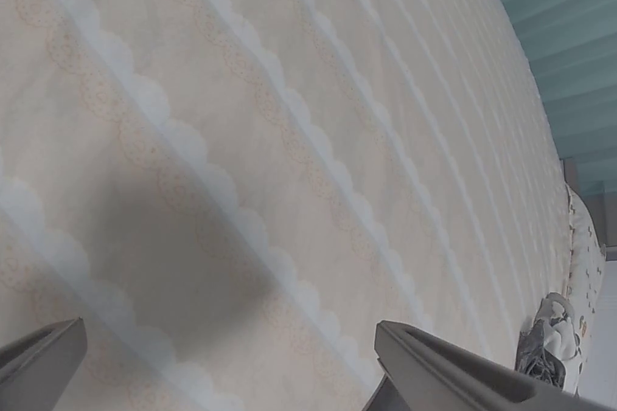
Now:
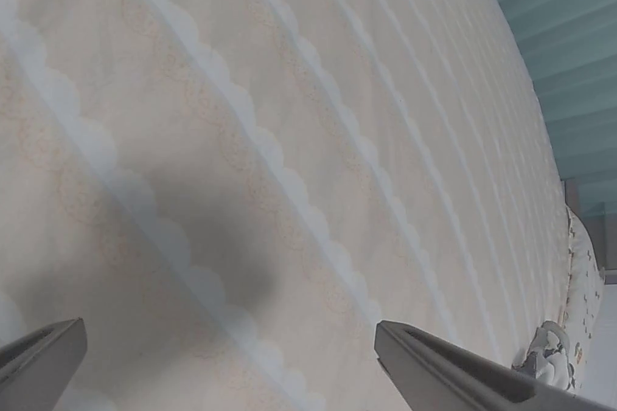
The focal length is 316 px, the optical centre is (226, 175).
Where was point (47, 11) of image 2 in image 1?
out of view
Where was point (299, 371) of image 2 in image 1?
[334, 313]
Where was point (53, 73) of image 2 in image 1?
[108, 35]
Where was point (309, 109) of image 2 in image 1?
[329, 74]
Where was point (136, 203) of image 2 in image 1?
[188, 150]
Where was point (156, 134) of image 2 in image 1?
[202, 90]
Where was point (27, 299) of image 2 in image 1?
[91, 239]
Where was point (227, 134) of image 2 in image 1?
[262, 92]
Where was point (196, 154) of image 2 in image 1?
[237, 108]
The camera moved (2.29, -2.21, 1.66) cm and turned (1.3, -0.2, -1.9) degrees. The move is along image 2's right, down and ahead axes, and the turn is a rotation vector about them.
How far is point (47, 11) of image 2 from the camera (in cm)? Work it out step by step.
Same point in image 1: out of view, so can't triangulate
Depth ~ 13.1 cm
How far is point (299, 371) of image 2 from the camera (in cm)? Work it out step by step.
Same point in image 1: (334, 313)
Lens distortion: too large to triangulate
Depth ~ 17.0 cm
